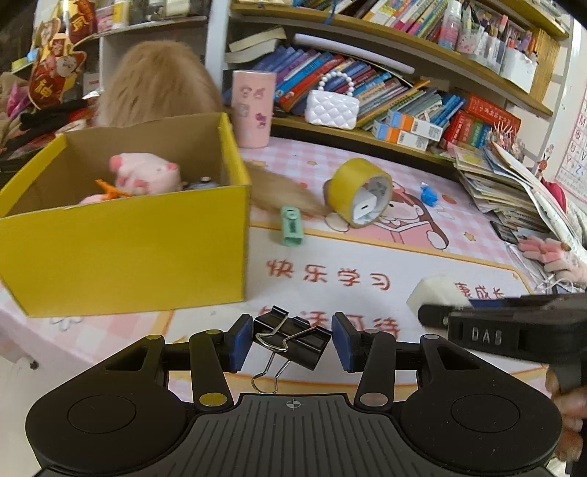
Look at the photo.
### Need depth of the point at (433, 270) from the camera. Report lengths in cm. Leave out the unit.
33

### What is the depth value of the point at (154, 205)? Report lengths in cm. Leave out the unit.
15

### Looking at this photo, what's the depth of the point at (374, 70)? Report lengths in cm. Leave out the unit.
56

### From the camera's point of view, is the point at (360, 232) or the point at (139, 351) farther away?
point at (360, 232)

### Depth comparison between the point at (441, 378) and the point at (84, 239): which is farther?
point at (84, 239)

